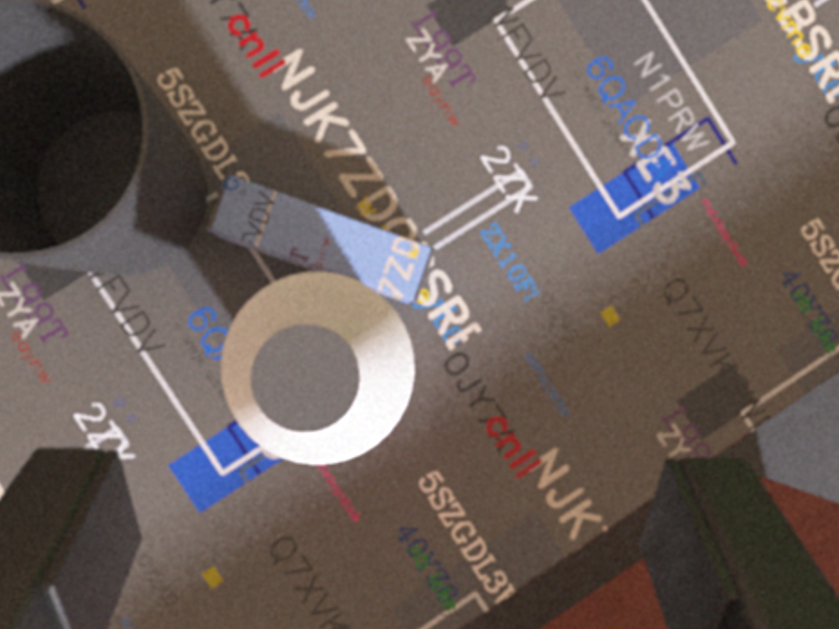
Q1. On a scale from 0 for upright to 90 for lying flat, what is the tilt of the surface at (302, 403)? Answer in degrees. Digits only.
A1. 90

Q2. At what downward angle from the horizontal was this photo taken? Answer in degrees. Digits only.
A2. 85

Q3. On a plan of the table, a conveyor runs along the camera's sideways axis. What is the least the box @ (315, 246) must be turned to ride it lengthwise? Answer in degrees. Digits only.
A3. 19

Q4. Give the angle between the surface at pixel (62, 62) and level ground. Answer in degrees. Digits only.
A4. 88

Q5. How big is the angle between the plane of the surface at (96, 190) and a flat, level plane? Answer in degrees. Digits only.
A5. 0

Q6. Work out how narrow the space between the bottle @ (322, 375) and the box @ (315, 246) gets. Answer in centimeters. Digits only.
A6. 0.7

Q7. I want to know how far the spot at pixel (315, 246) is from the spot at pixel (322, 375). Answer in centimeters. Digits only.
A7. 17.9

